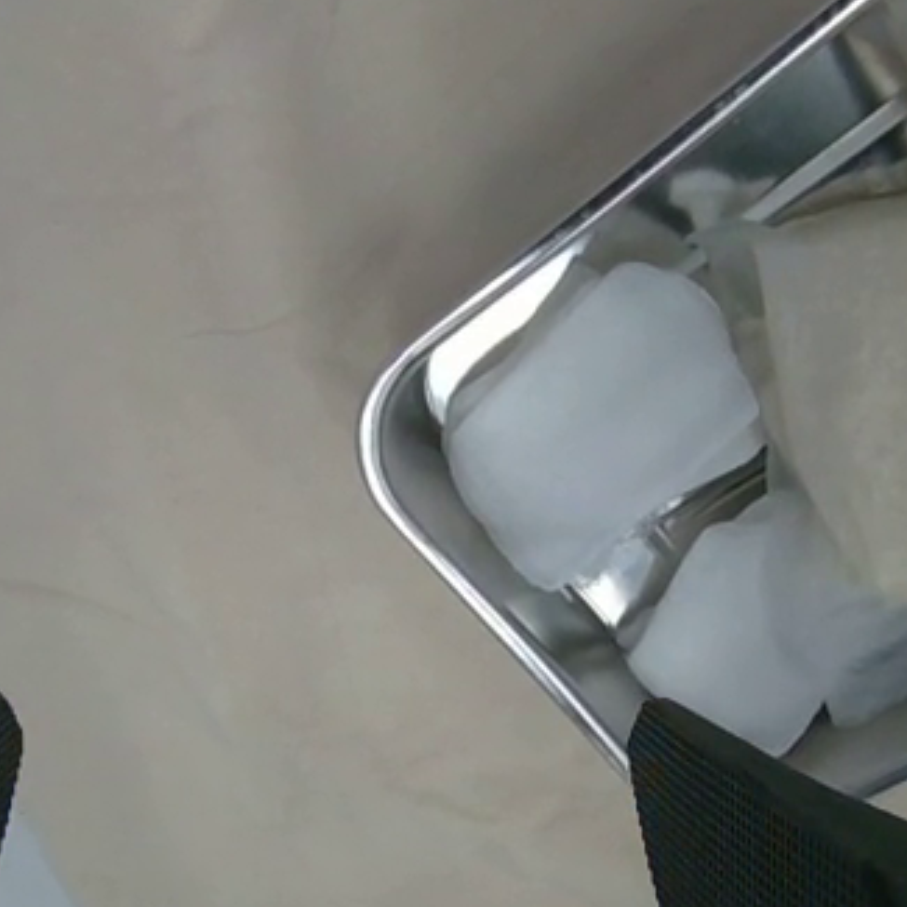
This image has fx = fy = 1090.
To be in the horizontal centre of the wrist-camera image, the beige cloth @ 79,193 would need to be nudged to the right.
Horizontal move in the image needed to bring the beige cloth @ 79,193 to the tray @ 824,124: right.
